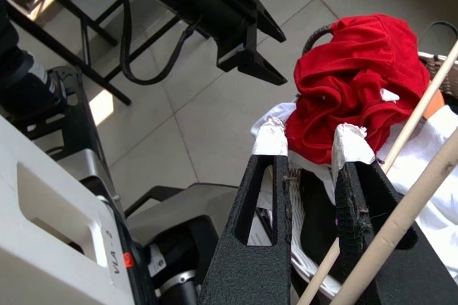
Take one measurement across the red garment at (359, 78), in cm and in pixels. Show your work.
Physical size: about 22.9 cm
Opposite edges: (310, 160), (396, 18)
Size in the image = sqrt((396 - 310)^2 + (160 - 18)^2) = 166 px
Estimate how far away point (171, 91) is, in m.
1.322
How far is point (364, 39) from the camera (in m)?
0.485
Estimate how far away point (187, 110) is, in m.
1.245
